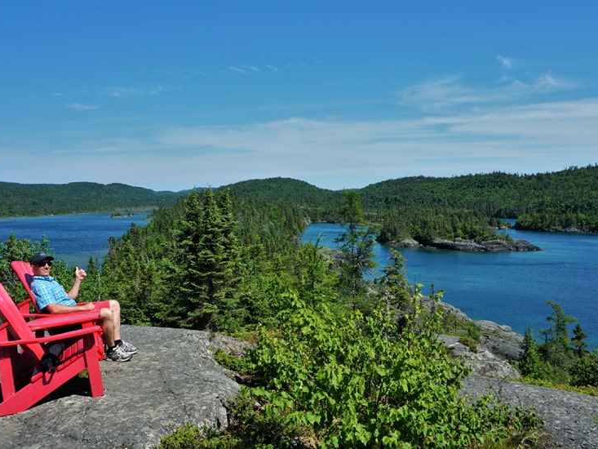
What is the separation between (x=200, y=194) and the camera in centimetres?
3445

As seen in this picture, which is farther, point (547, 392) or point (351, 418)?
point (547, 392)

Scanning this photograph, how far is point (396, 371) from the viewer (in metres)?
4.29

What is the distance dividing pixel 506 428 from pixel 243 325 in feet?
62.1

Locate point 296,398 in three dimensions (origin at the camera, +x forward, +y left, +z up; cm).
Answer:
(443, 3, -186)

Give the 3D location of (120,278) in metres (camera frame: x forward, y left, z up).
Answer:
(55.58, 23.77, -7.26)

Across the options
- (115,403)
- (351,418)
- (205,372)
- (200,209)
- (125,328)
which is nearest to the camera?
(351,418)

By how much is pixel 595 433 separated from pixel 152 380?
907 centimetres

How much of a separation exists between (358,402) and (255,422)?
8.87 ft

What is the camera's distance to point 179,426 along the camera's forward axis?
229 inches

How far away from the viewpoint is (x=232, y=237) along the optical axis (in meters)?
24.8

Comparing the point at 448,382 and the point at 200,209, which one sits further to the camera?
the point at 200,209

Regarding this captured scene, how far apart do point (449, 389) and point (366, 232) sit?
27481 millimetres

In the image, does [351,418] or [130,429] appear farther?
[130,429]

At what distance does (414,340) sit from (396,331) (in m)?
0.24

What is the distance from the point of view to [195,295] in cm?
2401

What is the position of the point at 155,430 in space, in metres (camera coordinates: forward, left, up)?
(5.60, 1.92, -2.77)

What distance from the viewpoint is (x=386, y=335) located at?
5.65 m

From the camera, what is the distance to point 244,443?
224 inches

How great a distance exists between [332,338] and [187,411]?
2.93 meters

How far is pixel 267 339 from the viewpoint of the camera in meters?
5.38

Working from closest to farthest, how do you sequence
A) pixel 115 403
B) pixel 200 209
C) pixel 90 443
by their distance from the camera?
1. pixel 90 443
2. pixel 115 403
3. pixel 200 209

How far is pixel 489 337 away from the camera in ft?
142
